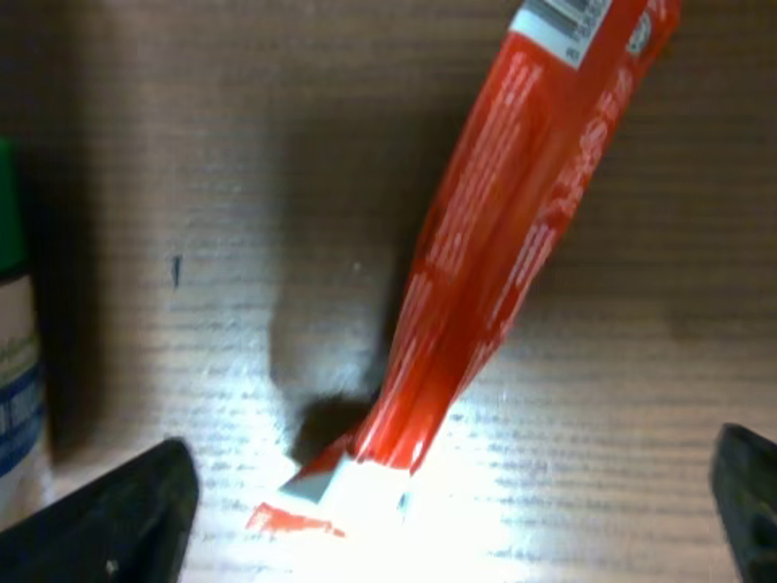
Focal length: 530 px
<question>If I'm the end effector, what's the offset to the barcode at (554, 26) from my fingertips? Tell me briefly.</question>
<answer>1.9cm right, 7.5cm up and 2.6cm forward to reach the barcode at (554, 26).</answer>
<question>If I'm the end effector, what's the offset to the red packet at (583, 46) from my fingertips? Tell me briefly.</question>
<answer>2.4cm right, 7.2cm up and 2.6cm forward to reach the red packet.</answer>
